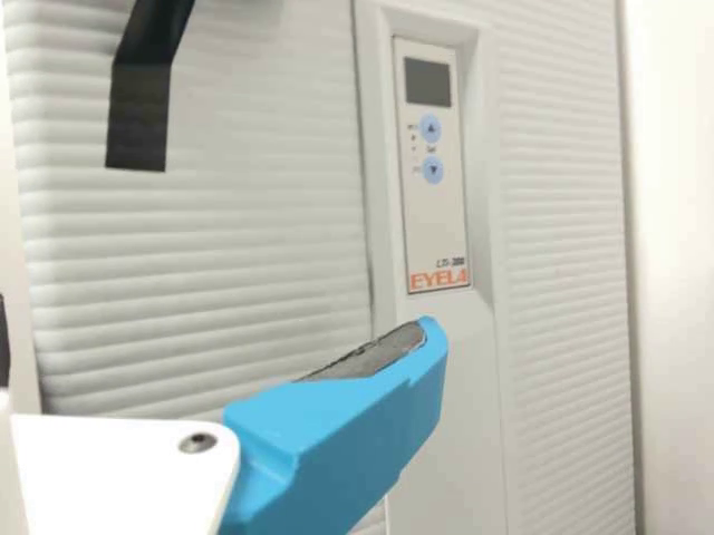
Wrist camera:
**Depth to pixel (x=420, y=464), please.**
0.193 meters

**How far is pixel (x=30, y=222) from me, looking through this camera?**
0.132 meters

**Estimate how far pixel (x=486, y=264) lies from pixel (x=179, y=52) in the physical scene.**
0.135 meters

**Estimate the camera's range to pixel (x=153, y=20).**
0.138 meters

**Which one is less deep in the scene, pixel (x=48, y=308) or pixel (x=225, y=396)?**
Pixel (x=48, y=308)

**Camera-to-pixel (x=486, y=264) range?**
0.206 meters

